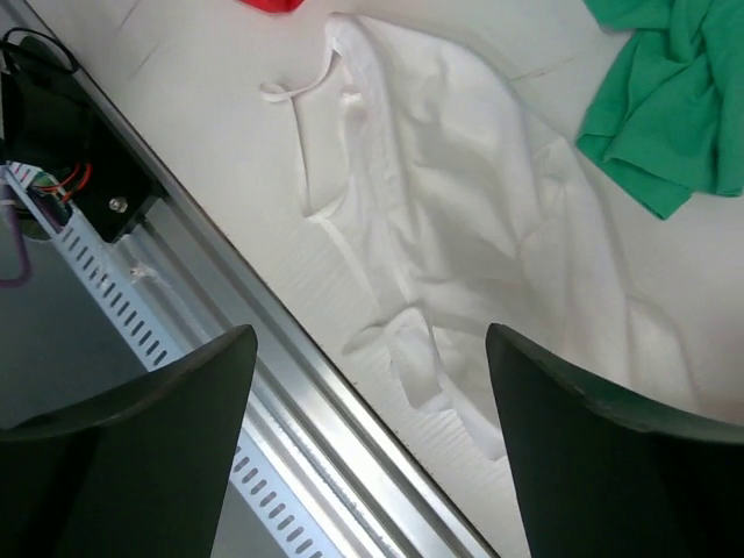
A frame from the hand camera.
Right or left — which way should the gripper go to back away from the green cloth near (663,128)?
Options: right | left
left
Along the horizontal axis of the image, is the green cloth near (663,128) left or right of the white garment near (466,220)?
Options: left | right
right
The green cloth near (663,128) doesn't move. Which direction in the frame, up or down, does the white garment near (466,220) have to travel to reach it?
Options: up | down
up
